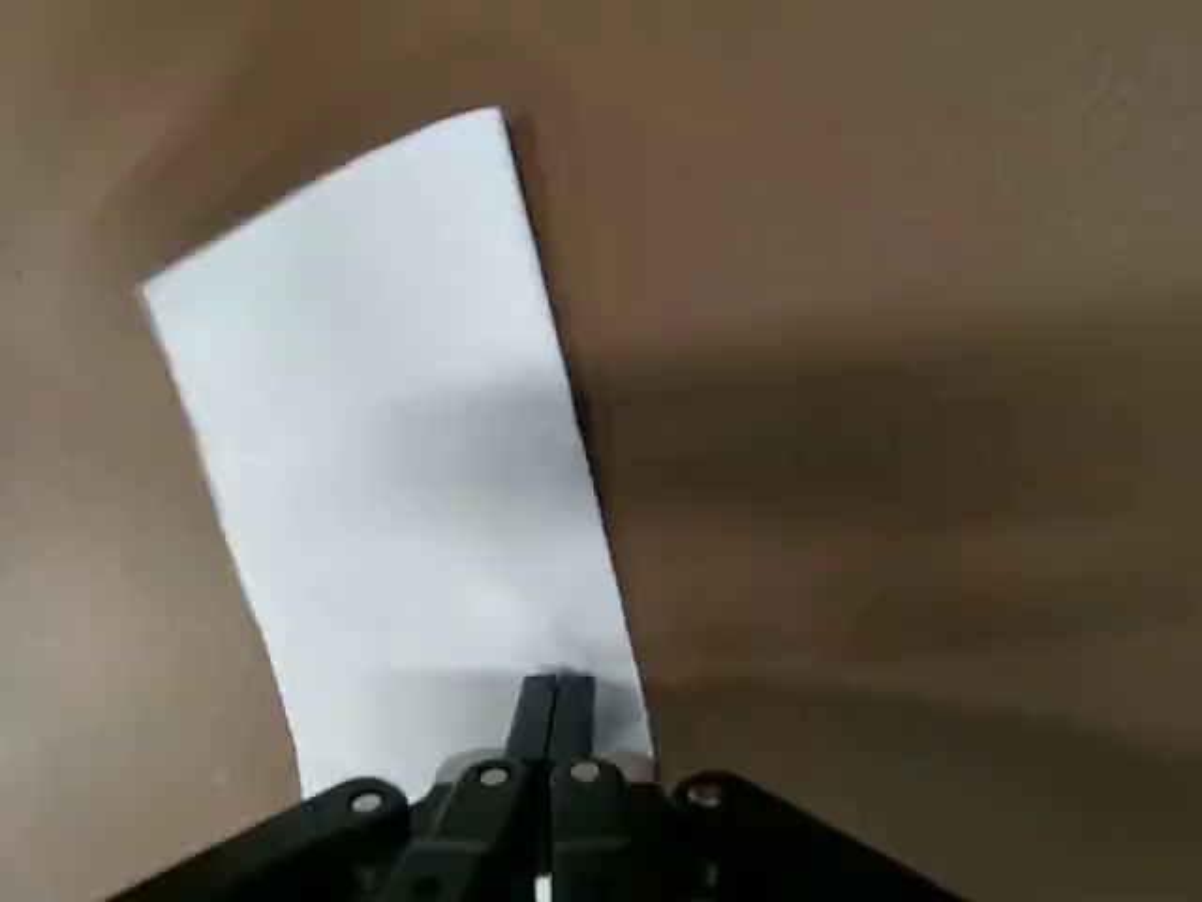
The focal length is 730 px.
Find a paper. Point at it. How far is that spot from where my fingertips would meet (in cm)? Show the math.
Where the fingertips would meet: pixel (563, 709), depth ≈ 15.6 cm
Paper: pixel (361, 346), depth ≈ 17.2 cm
Forward = object depth − fingertip depth = 17.2 − 15.6 = 1.6 cm
Right of the fingertips ≈ -4.9 cm
Down from the fingertips ≈ -8.0 cm
Distance = √(forward² + right² + down²) = √(1.6² + (-4.9)² + (-8.0)²) = 9.5 cm
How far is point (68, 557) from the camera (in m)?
0.310
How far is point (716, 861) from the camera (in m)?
0.096
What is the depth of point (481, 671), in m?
0.170
